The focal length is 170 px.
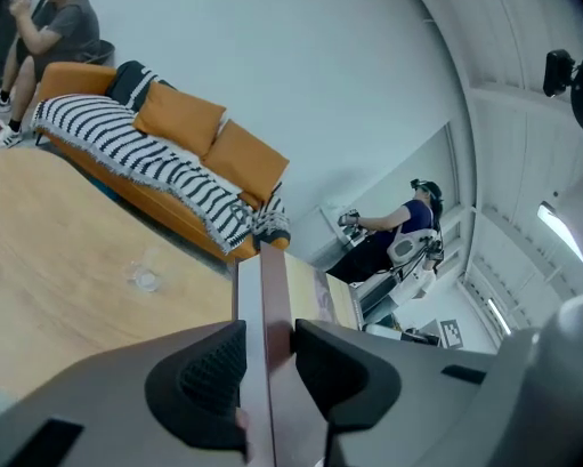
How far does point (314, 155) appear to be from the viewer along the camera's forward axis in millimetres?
1416

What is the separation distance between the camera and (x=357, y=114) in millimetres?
1262

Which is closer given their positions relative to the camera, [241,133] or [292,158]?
[241,133]

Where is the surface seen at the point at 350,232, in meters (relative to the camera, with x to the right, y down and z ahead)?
(0.494, -0.011, 1.422)

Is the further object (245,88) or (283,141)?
(283,141)

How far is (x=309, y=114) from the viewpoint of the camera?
3.965 feet

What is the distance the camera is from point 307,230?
64.47 inches

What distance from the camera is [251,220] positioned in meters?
1.151

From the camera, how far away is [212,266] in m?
1.143

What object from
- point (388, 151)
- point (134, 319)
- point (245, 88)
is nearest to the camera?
point (134, 319)

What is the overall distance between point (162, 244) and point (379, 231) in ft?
4.061

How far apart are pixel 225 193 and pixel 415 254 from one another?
51.22 inches

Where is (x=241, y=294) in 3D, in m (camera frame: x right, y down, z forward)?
(-0.033, 0.040, 0.107)

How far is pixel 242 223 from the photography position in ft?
3.438

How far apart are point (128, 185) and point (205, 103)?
73.5cm

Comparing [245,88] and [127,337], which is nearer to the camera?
[127,337]

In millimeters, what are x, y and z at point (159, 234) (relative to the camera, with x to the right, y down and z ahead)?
(-832, 3, 910)

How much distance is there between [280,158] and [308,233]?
708 mm

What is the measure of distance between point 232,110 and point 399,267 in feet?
5.204

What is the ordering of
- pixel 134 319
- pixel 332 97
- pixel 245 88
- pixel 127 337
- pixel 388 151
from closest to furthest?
pixel 127 337, pixel 134 319, pixel 245 88, pixel 332 97, pixel 388 151

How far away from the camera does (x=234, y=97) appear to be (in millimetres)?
1019

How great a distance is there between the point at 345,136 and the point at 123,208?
68.05 inches

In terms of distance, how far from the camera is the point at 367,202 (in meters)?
1.752
